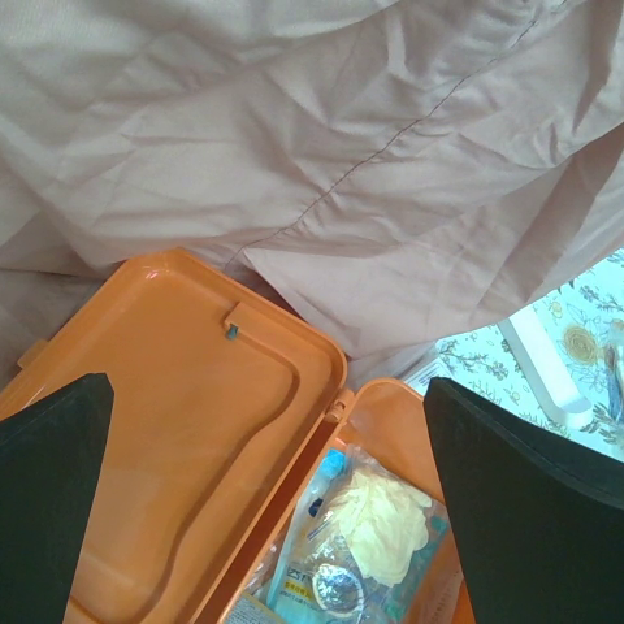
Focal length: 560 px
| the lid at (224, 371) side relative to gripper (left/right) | left |
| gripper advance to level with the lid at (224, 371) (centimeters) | 11.6 |
